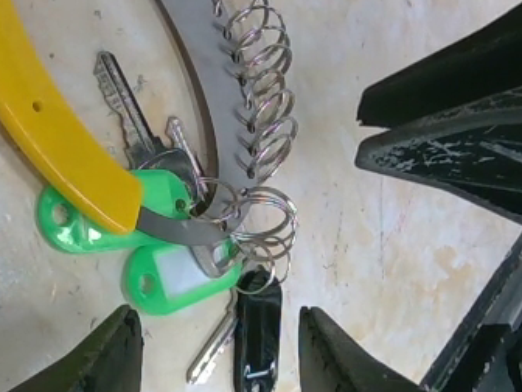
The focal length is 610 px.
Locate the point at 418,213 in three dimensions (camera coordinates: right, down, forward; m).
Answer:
(0.082, 0.010, 0.323)

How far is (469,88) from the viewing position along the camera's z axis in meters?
0.183

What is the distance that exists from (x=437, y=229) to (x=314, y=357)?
0.232m

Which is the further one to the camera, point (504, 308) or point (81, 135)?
point (504, 308)

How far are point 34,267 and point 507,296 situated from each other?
1.190ft

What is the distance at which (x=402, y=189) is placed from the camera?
310 mm

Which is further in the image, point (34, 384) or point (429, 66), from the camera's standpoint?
point (429, 66)

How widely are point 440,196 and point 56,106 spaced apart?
0.806 ft

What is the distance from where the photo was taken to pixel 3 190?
14.7cm

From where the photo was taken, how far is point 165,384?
0.182 m

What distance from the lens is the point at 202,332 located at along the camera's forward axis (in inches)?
7.71

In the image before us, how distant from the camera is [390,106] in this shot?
0.194m

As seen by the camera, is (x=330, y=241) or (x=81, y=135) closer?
(x=81, y=135)

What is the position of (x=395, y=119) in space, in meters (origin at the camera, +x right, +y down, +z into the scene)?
(0.042, -0.024, 0.198)

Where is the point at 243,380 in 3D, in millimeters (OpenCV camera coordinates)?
(-6, 63, 205)

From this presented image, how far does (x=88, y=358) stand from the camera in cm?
10.5

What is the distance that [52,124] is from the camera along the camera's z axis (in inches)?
5.90

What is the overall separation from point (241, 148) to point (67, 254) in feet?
0.257

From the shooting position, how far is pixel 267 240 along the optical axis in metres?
0.221

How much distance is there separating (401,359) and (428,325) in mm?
33

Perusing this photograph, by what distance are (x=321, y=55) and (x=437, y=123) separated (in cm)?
10.6

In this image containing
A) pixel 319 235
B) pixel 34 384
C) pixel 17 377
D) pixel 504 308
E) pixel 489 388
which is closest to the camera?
pixel 34 384

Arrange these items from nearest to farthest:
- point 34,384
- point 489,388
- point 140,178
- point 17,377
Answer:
point 34,384 < point 17,377 < point 140,178 < point 489,388
